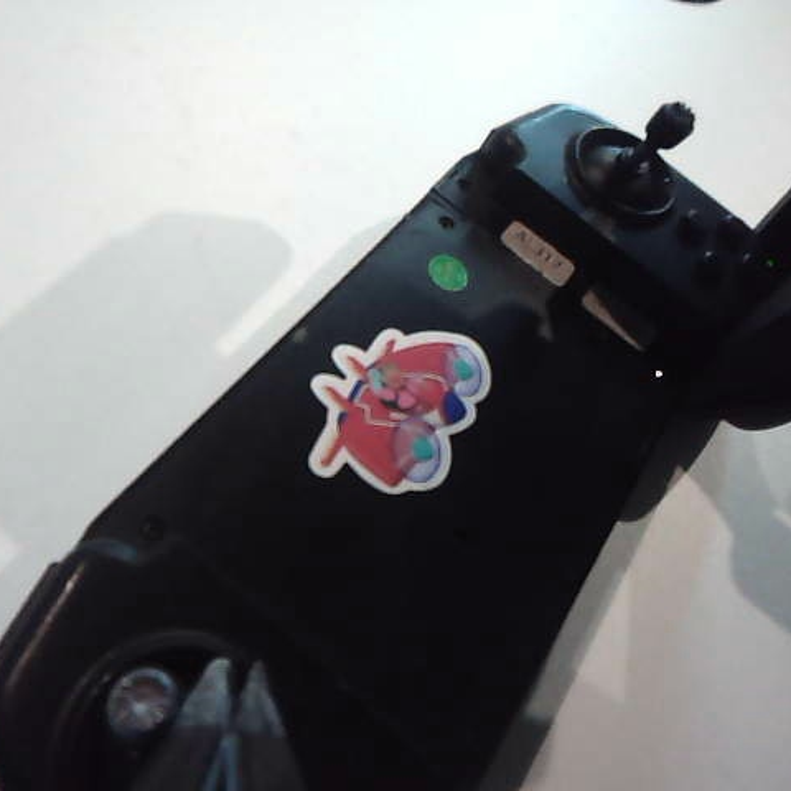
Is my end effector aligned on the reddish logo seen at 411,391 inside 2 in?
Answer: Yep.
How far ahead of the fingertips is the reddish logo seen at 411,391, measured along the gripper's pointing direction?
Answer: Approximately 7.7 cm.
